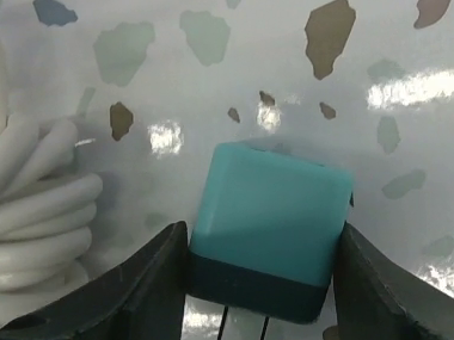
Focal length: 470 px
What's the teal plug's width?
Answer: 1.5 inches
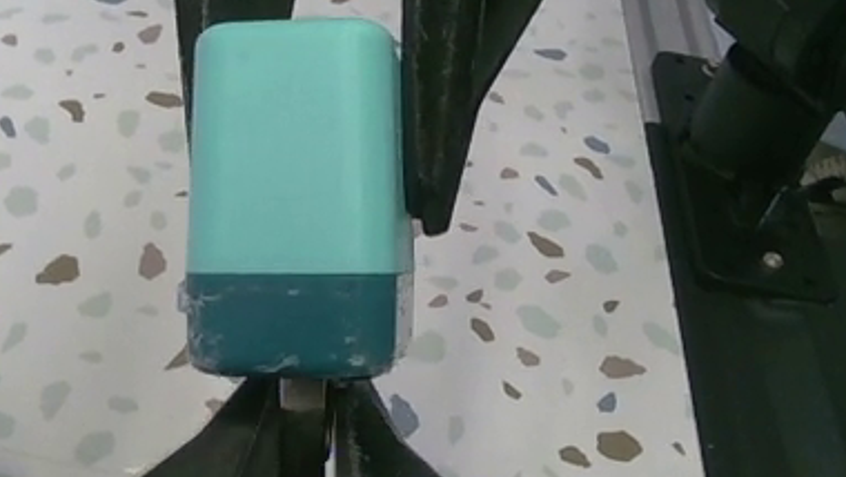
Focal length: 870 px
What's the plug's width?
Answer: 1.1 inches
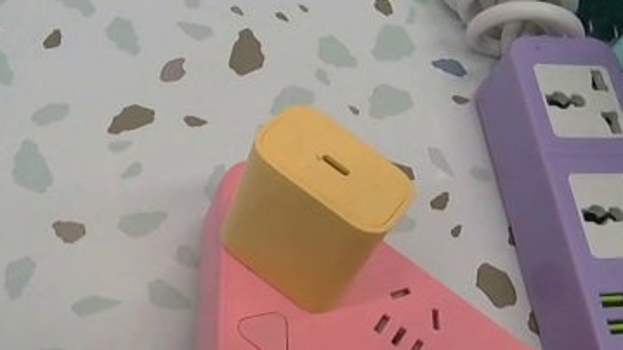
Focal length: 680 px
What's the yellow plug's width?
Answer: 1.6 inches
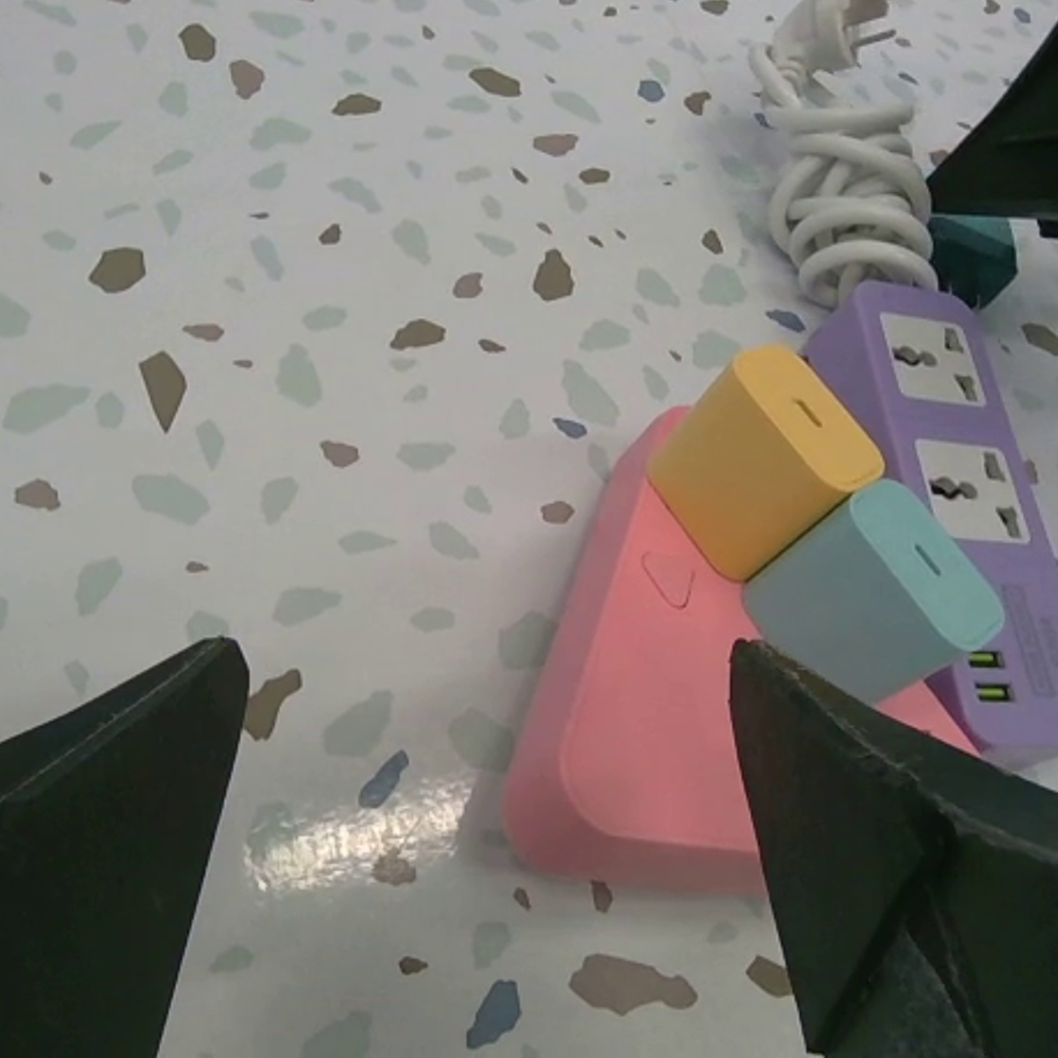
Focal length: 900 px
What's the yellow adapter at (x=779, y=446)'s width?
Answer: 1.9 inches
